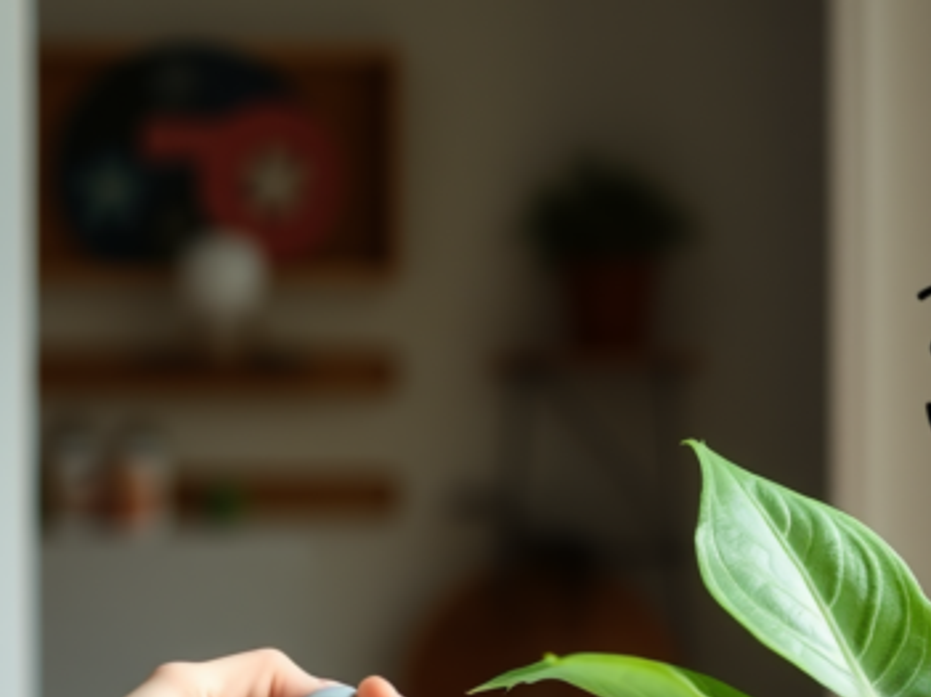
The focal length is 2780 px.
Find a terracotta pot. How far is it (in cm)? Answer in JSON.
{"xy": [611, 303], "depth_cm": 411.1}
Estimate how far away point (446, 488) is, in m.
4.218
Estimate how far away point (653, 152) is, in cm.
427.6
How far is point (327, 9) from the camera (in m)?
4.191
